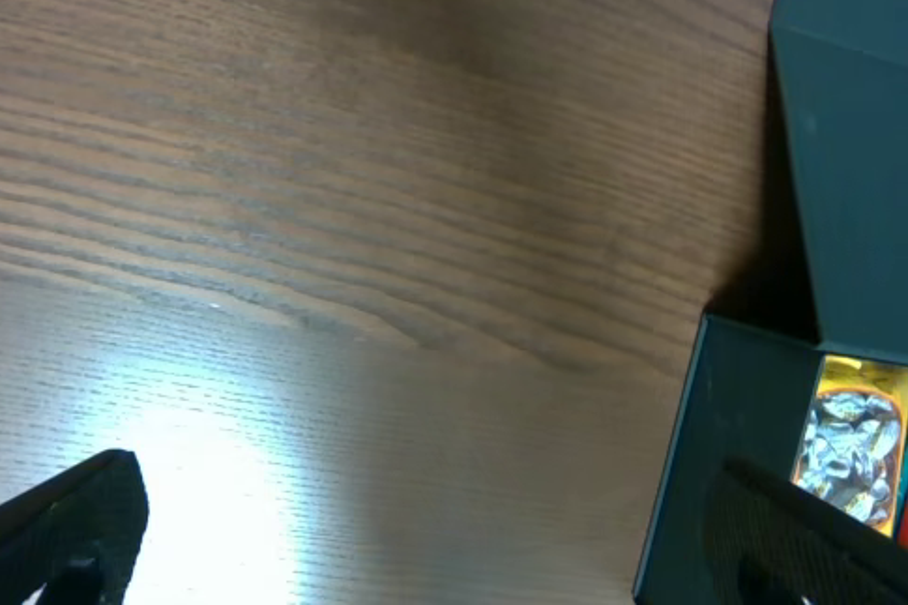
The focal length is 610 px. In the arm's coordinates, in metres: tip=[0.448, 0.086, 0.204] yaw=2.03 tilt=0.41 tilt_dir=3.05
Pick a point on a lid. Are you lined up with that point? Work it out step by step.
Lid: pixel (893, 2)
Going straight down, the gripper lands at: (319, 290)
Gap right in the picture ≈ 0.330 m
Gap up in the picture ≈ 0.164 m
Picture right, in the arm's axes = (cos(yaw), sin(yaw)) = (cos(2.03), sin(2.03)) = (-0.443, 0.896)
Picture up, in the arm's axes = (-sin(yaw), cos(yaw)) = (-0.896, -0.443)
Move = gap right * picture right + gap up * picture up = 0.330 * (-0.443, 0.896) + 0.164 * (-0.896, -0.443) = (-0.293, 0.223) m
New position = tip + move = (0.448, 0.086) + (-0.293, 0.223) = (0.155, 0.309) m
Length of the move = sqrt((-0.293)^2 + 0.223^2) = 0.368 m
Lined up (within 0.02 m)? 0.368 >= 0.02, so no
